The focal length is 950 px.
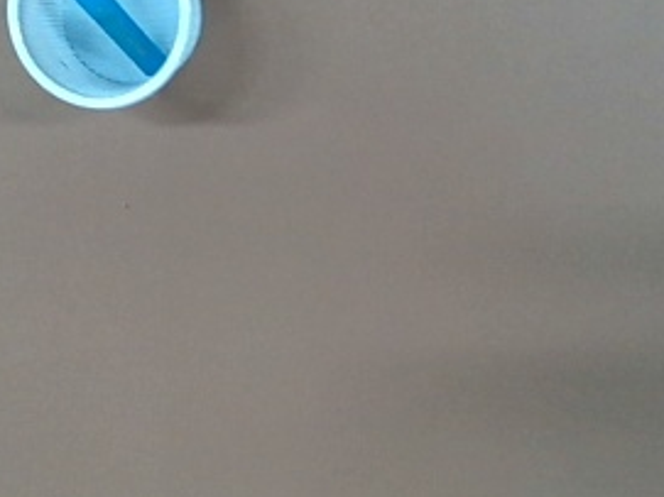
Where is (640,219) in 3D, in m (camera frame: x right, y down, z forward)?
(0.181, -0.018, 0.587)

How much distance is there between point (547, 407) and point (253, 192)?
0.749ft

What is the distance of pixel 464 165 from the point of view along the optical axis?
0.574 meters

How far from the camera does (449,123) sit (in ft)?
1.862

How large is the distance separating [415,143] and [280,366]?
16.1 centimetres

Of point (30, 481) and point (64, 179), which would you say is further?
point (30, 481)

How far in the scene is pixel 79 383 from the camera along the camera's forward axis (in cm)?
59.4

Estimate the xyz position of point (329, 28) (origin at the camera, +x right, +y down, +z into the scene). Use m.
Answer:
(-0.002, -0.127, 0.551)

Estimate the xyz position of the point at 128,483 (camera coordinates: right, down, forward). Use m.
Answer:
(-0.134, 0.154, 0.611)

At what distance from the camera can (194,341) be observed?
1.940 feet

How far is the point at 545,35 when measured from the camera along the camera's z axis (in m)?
0.558

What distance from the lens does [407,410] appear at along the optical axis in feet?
1.995

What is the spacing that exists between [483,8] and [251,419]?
0.287m

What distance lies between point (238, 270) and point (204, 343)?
0.052 metres

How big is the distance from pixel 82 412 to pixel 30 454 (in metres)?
0.046

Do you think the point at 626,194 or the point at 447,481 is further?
the point at 447,481

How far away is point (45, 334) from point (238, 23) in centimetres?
22.8

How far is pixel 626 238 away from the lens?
589 millimetres

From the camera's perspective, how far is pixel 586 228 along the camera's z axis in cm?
58.6

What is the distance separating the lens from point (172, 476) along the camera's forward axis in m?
0.611
